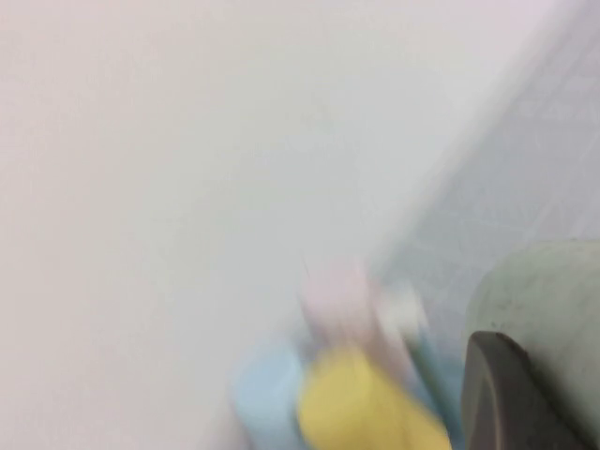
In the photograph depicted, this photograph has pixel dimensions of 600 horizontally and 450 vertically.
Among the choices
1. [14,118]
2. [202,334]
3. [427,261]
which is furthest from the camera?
[427,261]

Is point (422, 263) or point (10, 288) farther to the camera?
point (422, 263)

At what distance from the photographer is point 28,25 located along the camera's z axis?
0.42m

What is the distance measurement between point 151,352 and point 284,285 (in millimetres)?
154

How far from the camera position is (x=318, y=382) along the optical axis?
1.404 ft

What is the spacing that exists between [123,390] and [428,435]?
27.3cm

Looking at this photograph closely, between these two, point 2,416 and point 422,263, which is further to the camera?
point 422,263

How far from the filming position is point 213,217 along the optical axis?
546mm

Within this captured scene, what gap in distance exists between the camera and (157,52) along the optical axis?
489mm

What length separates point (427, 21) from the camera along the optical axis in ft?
2.27

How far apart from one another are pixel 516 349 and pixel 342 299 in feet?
1.28

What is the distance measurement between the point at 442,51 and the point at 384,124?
133 millimetres

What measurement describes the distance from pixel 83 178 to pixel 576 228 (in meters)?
0.51

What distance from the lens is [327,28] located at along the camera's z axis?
1.978 feet

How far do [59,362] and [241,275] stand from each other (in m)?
0.18

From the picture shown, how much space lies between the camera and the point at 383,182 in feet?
2.23

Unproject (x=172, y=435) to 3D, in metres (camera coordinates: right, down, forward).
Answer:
(-0.121, 0.193, 0.539)

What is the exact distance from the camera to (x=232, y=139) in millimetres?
550

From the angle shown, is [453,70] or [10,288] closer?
[10,288]

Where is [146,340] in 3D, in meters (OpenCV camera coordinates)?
(-0.140, 0.100, 0.518)

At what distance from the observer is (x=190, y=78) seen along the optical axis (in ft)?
1.69

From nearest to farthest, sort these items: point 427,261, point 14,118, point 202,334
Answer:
point 14,118
point 202,334
point 427,261

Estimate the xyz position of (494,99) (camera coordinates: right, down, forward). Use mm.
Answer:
(264, -179, 788)
